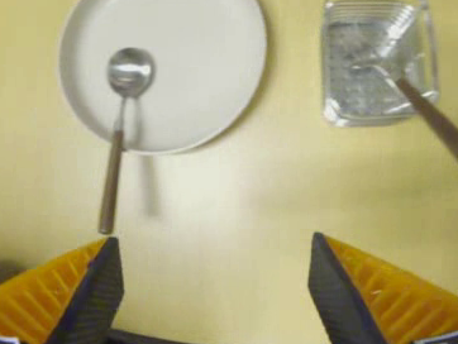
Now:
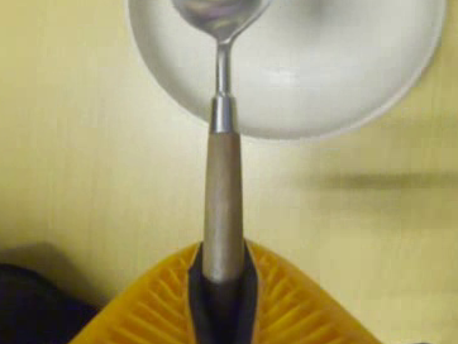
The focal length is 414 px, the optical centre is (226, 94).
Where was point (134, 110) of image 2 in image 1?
[64, 144]
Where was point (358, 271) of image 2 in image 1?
[237, 258]
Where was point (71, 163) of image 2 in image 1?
[20, 187]
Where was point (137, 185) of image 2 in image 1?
[68, 200]
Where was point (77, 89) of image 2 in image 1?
[24, 131]
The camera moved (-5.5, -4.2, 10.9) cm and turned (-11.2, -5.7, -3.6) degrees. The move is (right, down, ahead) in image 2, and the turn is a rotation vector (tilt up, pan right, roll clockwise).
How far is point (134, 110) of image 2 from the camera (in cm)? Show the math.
Match in image 1: (64, 144)
Lens distortion: too large to triangulate
Estimated depth ≈ 29.3 cm
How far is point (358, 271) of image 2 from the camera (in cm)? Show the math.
Match in image 1: (237, 258)
Lens distortion: too large to triangulate
Estimated depth ≈ 25.2 cm
